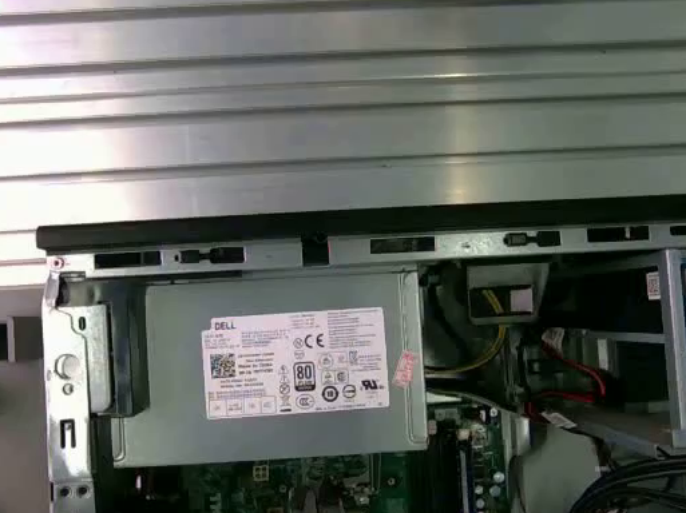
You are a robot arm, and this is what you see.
### Grasp planning: width of the labelled power-supply box? Use a full sentence.
A grasp on the labelled power-supply box requires a jaw opening of about 7.6 centimetres.

### How long is the labelled power-supply box at its longest point? Use a full sentence.
Along its longest axis, the labelled power-supply box measures 11.5 centimetres.

### what is distance of the labelled power-supply box to the camera
Use a full sentence.
Along the camera's viewing axis, the labelled power-supply box is 22.3 centimetres out.

